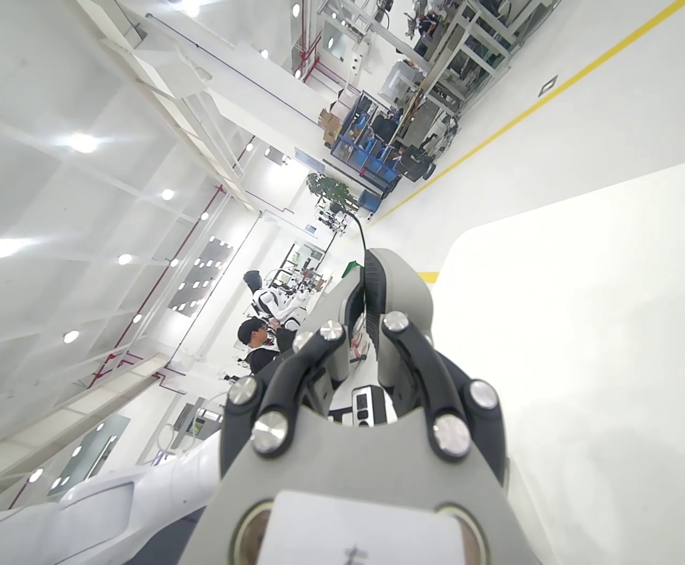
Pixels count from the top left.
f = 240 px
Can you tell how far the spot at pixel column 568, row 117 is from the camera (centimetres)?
148.3

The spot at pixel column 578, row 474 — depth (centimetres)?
19.8

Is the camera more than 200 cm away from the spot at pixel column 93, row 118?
yes

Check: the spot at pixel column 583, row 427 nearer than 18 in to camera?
yes

